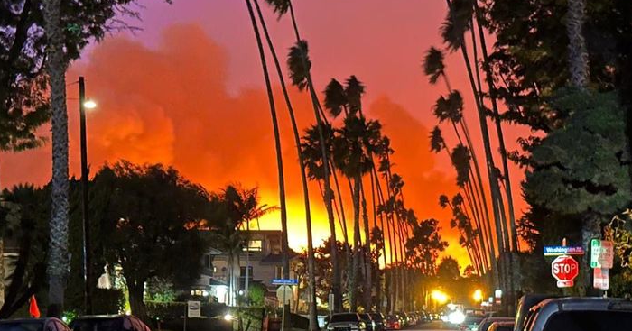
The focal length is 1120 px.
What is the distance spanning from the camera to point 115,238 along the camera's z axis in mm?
60518

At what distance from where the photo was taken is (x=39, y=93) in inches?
1598

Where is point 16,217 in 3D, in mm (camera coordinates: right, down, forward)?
(-9292, 1626, 34268)

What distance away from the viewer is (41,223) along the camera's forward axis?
1839 inches

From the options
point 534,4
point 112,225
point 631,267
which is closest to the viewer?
point 534,4

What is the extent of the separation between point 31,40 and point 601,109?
810 inches

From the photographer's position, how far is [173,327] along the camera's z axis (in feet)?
209

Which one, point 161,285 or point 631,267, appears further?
point 161,285

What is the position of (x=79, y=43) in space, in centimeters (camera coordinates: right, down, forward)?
(-857, -441, 4003)

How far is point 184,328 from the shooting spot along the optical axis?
55.6 m

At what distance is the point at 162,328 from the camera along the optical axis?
208 ft

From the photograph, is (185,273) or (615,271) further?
(185,273)

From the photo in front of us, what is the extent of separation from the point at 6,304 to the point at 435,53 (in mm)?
42707

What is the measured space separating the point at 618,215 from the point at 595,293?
19.4ft

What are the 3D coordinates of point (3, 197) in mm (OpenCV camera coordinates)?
(-11505, 1196, 40577)

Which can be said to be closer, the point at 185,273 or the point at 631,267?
the point at 631,267

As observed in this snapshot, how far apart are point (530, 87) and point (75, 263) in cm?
2176

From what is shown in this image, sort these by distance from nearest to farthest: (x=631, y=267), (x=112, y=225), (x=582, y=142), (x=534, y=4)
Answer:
(x=582, y=142)
(x=534, y=4)
(x=631, y=267)
(x=112, y=225)

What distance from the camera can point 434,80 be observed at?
250 ft

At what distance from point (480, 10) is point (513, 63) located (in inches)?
137

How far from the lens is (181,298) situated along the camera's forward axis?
7417 cm

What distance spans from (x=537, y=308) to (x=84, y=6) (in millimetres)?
31773

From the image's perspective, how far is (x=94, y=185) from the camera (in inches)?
2327
